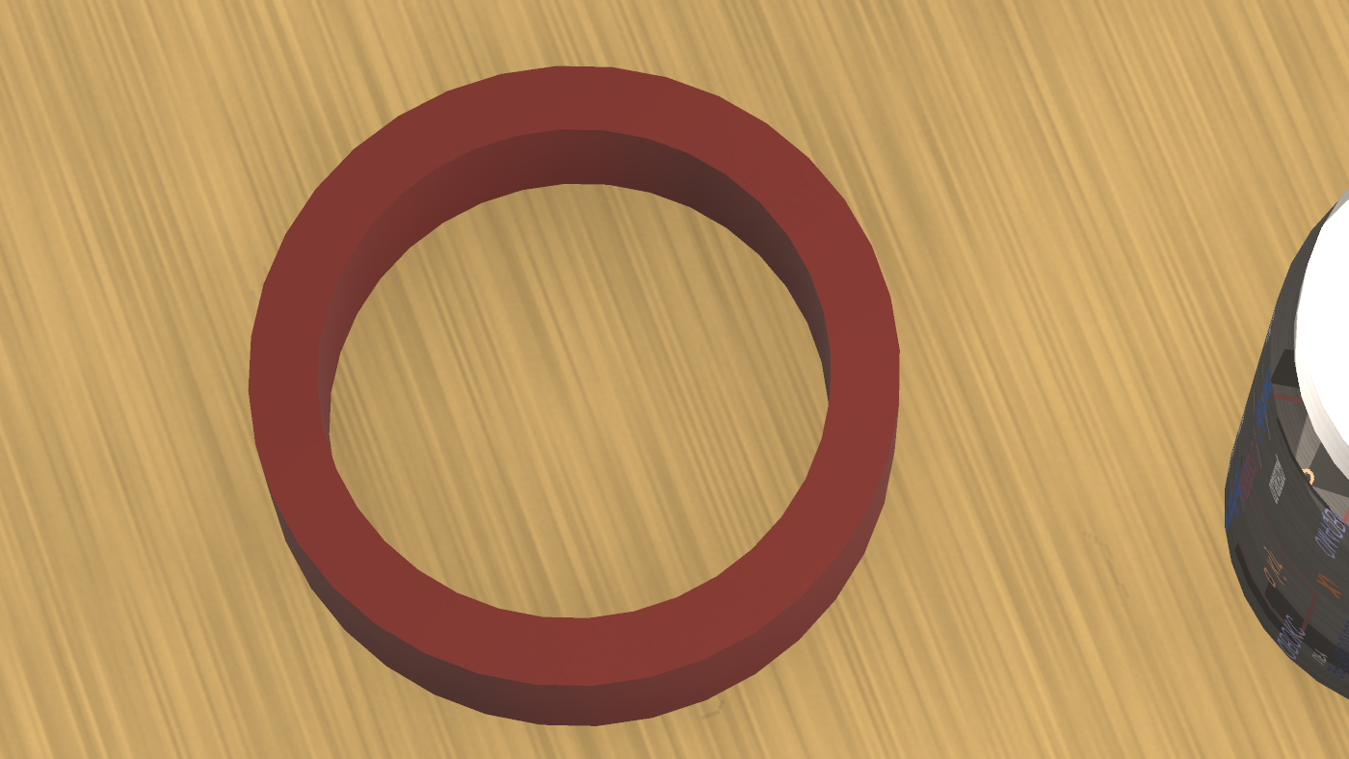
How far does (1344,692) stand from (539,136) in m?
0.146

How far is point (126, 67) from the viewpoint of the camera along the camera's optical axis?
0.831 m

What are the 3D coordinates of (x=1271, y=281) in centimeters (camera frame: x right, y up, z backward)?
(9.1, 1.5, -81.8)

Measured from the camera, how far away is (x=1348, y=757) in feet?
2.608

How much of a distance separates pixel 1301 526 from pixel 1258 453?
1.5 cm

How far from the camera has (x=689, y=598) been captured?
77.9cm

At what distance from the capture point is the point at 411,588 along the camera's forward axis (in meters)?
0.780

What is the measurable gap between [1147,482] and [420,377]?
11.1 cm

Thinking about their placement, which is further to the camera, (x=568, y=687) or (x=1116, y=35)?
(x=1116, y=35)

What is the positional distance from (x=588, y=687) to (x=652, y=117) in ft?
0.290

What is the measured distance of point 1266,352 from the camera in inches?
29.01

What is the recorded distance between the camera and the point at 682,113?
802mm

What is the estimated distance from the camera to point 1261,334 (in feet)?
2.674

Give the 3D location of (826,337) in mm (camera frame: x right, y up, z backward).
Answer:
(23, 6, -795)

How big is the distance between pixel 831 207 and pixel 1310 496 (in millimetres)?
102

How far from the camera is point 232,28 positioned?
2.731ft

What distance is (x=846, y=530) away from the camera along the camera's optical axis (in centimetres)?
78.1

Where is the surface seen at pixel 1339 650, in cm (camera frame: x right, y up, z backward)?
(9.6, -3.9, -77.2)

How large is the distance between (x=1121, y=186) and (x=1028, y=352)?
0.100 ft
